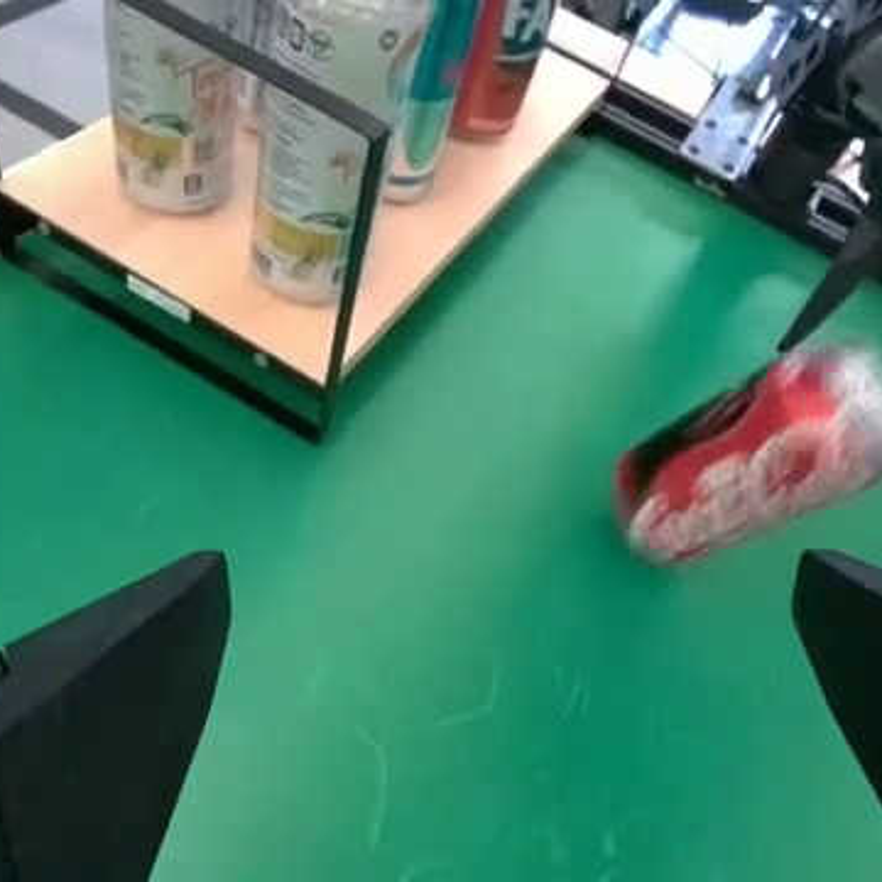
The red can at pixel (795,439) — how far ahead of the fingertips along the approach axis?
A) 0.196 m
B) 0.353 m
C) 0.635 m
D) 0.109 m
A
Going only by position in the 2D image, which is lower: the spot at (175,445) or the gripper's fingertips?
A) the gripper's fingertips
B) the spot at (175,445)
A
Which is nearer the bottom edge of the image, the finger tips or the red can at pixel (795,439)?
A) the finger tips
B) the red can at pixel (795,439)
A
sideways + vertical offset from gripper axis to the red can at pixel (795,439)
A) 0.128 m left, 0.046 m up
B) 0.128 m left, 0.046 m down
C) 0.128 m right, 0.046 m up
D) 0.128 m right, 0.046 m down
D
